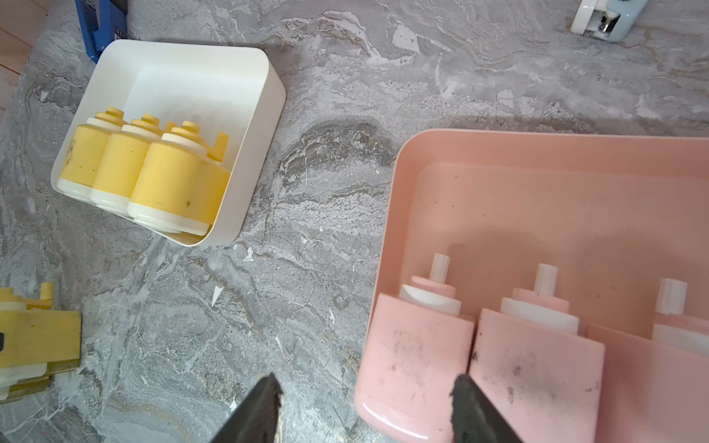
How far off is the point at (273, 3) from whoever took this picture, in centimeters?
36.6
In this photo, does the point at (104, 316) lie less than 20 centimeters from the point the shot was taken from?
no
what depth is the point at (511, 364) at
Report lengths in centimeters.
14.2
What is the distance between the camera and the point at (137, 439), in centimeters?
31.0
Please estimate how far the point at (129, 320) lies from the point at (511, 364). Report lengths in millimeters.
374
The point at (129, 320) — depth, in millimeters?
345
